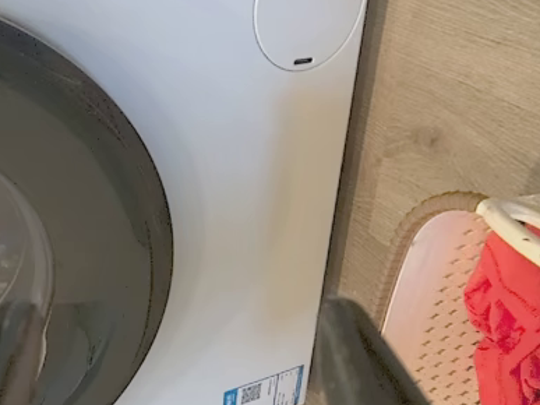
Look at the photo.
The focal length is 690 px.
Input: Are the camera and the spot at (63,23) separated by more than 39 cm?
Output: yes
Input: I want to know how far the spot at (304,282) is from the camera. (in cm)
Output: 76.2
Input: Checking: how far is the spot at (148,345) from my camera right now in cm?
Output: 64.9
